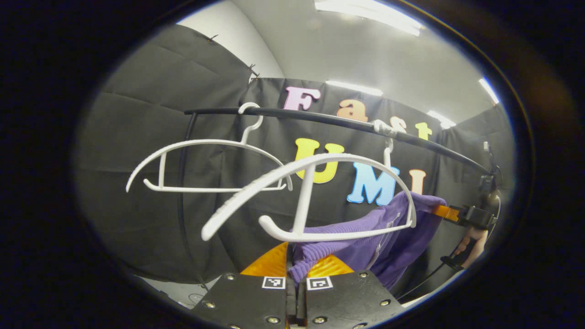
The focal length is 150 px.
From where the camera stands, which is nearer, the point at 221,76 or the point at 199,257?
the point at 199,257

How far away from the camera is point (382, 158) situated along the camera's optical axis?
2.956 feet

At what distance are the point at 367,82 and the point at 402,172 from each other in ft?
8.638

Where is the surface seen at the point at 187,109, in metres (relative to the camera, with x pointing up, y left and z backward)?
(0.396, 0.644, -0.652)

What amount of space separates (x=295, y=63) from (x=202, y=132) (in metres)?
2.655

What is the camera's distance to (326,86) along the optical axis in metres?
1.073

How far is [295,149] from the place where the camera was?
3.310 feet

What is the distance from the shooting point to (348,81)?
2.467 meters

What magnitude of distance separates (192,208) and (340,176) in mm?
1003

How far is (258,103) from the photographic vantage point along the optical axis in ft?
3.481

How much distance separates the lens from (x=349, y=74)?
223.5 cm

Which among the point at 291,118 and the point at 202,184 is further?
the point at 202,184

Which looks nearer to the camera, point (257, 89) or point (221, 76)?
point (221, 76)

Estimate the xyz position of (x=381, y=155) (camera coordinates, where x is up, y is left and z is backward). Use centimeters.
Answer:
(9.2, -63.5, -90.8)

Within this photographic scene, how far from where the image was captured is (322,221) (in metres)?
0.856

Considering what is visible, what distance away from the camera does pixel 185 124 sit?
2.175 feet

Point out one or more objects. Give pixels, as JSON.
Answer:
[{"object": "white hanger", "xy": [311, 201]}]

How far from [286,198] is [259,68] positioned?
2094mm
